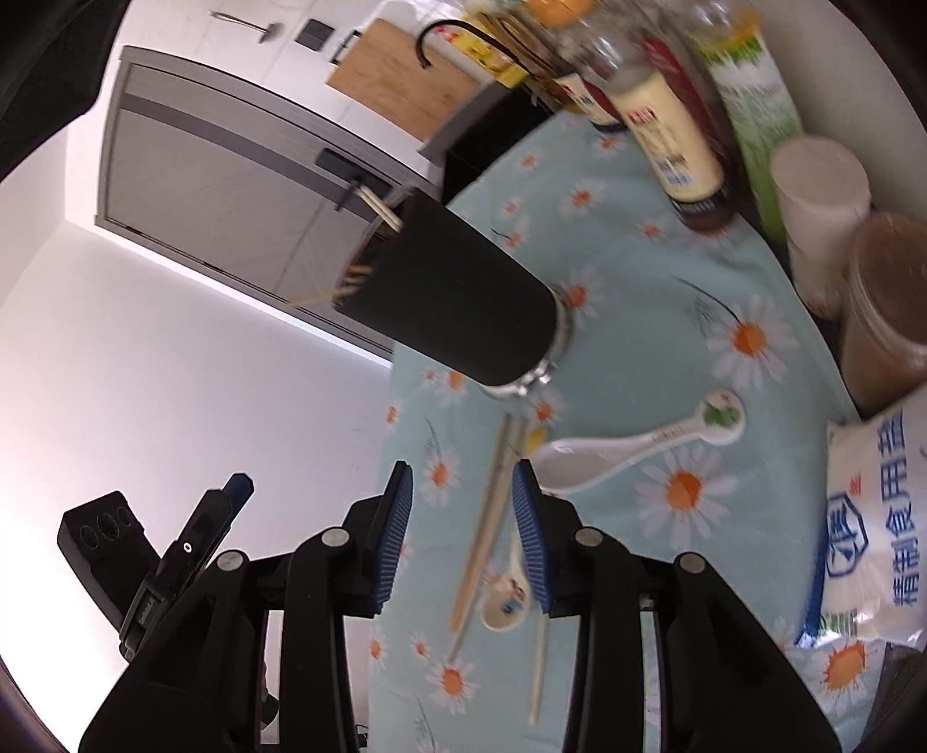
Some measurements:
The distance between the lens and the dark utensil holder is 22.6 centimetres.
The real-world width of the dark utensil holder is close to 9.8 centimetres.
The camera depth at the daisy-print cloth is 20.6 centimetres.
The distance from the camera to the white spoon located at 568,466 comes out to 22.0 centimetres.
